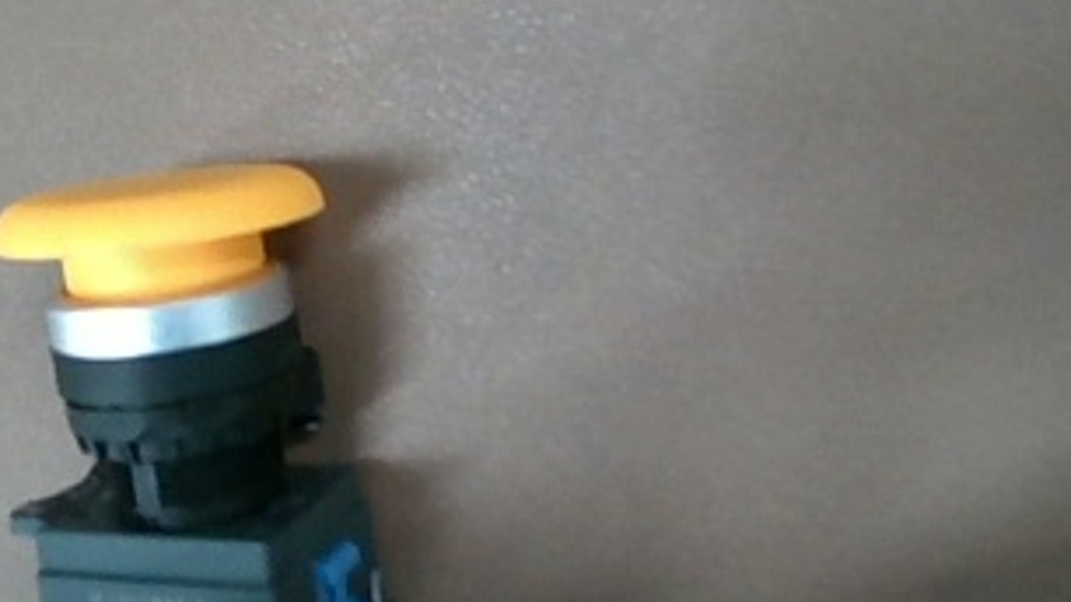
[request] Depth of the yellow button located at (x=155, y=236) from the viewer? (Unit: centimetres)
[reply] The yellow button located at (x=155, y=236) sits about 15 cm away.
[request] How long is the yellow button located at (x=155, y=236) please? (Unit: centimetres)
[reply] That's around 3 cm.
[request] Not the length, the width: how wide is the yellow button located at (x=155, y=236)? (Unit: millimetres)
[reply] It's about 15 mm across.
